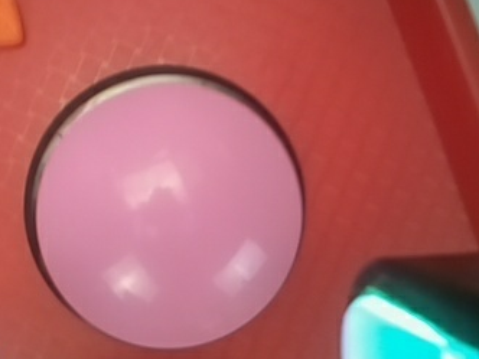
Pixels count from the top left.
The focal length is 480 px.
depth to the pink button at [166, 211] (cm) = 12.4
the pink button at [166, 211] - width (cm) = 7.2
